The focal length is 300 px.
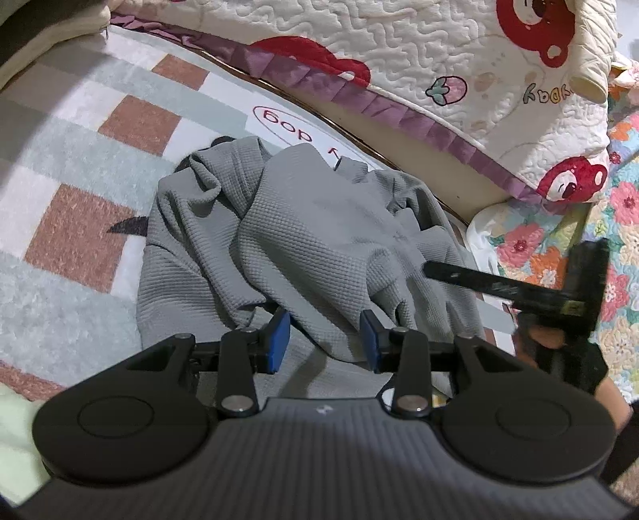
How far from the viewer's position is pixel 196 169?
0.720 feet

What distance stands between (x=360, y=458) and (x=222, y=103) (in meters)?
0.371

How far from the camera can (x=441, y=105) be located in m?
0.458

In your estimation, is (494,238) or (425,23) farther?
(494,238)

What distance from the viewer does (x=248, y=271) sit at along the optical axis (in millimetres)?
198

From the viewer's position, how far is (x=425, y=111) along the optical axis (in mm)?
465

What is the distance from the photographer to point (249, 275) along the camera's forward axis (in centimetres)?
19.7

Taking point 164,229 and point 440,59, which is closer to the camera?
point 164,229

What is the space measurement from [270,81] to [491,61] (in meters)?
0.384

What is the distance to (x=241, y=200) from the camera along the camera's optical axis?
0.225 metres

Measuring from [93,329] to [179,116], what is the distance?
0.741 ft

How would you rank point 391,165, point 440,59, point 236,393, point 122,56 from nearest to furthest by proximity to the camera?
point 236,393 → point 122,56 → point 440,59 → point 391,165

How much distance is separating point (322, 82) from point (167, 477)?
19.36 inches

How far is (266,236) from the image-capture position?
20.2cm

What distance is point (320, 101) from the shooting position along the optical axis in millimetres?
451

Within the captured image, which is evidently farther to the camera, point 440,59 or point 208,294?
point 440,59

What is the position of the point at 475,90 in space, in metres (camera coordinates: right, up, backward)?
(0.278, 0.284, -0.431)

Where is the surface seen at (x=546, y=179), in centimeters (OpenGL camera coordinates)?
(53.2, 16.3, -54.4)

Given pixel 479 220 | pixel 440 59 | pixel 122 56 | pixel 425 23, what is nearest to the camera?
pixel 122 56

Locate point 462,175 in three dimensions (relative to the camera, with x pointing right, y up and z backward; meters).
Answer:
(0.312, 0.162, -0.595)

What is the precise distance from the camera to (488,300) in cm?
57.3

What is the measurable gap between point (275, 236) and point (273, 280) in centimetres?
3.0

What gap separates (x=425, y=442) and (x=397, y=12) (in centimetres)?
48.5
